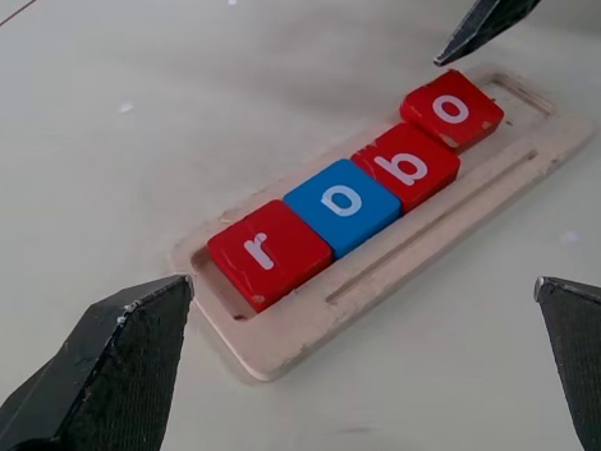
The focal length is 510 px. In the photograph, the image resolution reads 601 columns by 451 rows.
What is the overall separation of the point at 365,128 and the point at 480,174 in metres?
0.050

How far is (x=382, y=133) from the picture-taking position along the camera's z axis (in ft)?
0.641

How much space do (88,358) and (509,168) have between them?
171mm

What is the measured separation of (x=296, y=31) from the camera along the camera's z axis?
25.3cm

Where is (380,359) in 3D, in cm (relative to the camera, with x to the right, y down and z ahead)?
(2.4, 4.0, 14.9)

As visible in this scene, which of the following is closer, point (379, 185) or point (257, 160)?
point (379, 185)

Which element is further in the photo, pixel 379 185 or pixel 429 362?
pixel 379 185

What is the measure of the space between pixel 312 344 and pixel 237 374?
0.024 m

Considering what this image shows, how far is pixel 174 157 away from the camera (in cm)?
20.6

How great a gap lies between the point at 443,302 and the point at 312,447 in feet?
0.201

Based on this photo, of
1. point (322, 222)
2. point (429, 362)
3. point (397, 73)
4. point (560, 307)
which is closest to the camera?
point (560, 307)

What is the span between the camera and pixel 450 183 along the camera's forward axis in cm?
18.5

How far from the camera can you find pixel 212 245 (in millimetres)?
166

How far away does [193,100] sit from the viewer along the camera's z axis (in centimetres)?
22.6

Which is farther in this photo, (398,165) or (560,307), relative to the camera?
(398,165)

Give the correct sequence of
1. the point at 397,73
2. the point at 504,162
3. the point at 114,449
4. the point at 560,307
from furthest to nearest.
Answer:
the point at 397,73
the point at 504,162
the point at 560,307
the point at 114,449

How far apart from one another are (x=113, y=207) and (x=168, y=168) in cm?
2.7

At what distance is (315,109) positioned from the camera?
219 mm

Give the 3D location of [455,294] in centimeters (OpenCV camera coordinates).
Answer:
(5.0, 2.2, 16.1)

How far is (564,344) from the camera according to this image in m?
0.092

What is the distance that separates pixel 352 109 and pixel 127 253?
4.28 inches

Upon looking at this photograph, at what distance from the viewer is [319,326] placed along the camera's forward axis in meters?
0.150

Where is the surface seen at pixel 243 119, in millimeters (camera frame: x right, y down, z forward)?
(-24, -45, 218)
